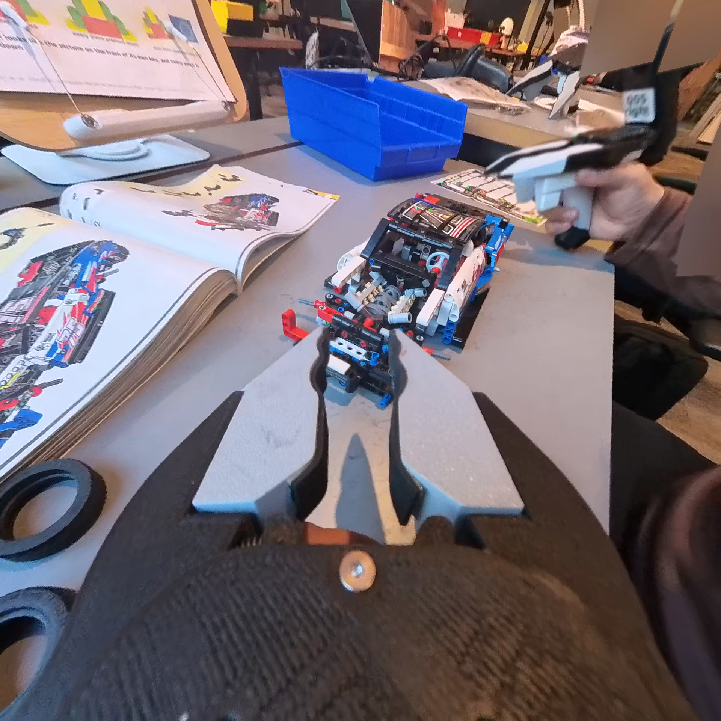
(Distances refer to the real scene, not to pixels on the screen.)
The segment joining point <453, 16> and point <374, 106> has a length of 555 cm.
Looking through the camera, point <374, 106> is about 43 cm away.
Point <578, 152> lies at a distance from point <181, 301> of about 40 cm.
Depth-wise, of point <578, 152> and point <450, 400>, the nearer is point <450, 400>.
